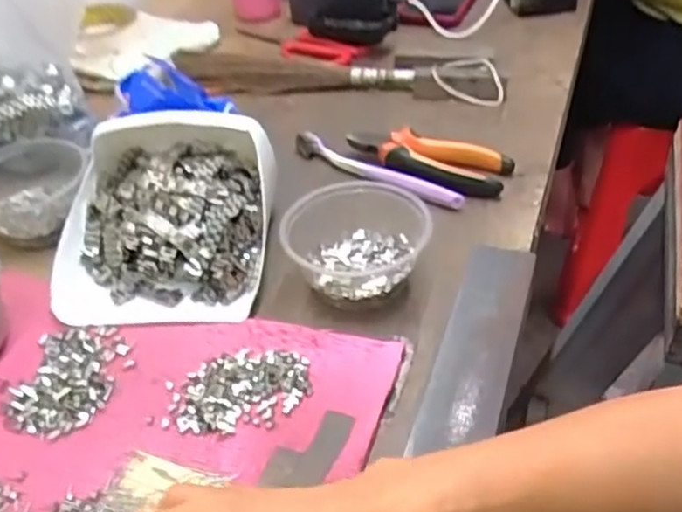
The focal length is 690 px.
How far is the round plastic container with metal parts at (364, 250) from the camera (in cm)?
51.2
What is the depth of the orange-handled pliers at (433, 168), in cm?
61.5
